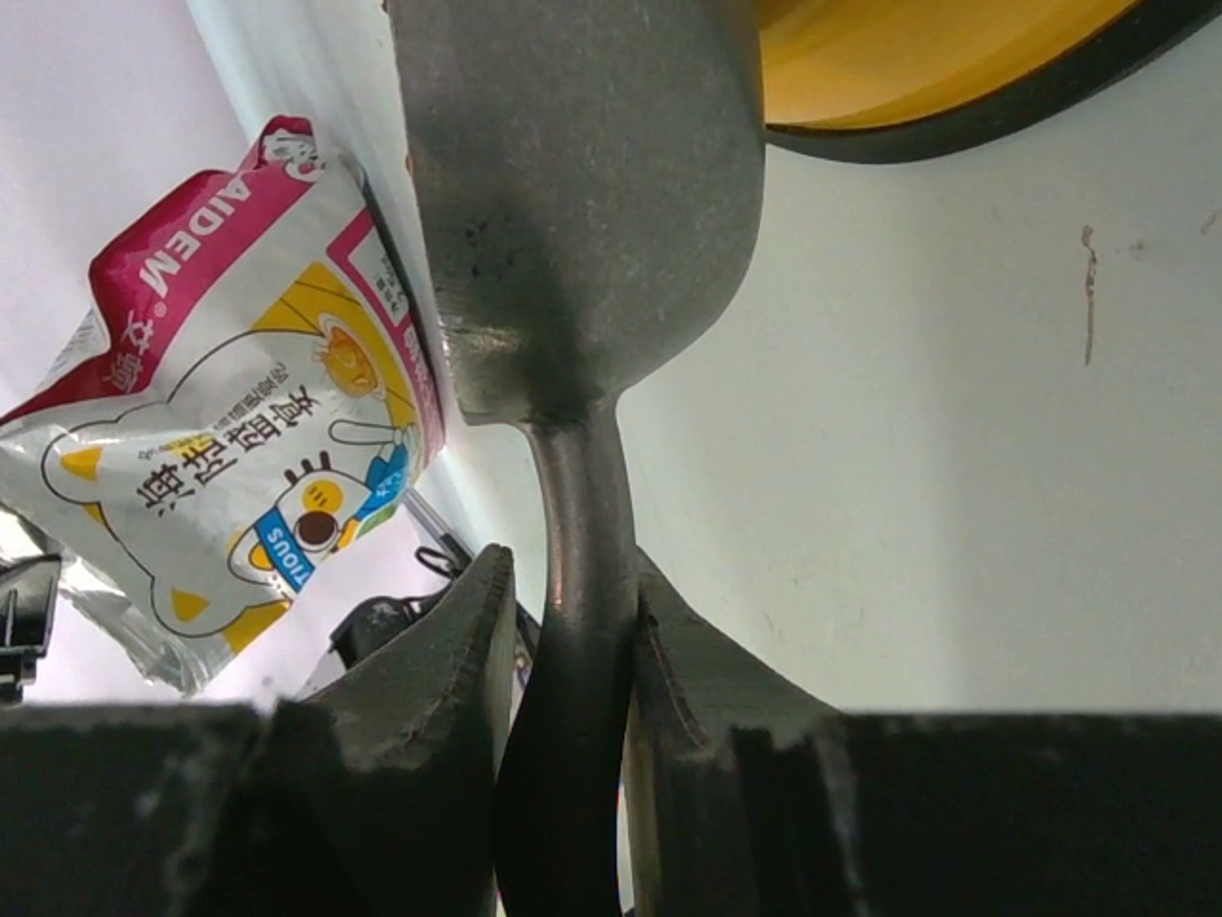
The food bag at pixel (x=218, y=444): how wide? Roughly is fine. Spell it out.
Twenty-four centimetres
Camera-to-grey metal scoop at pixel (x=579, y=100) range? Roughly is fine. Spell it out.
Nine centimetres
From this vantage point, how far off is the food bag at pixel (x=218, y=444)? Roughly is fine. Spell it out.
Forty-five centimetres
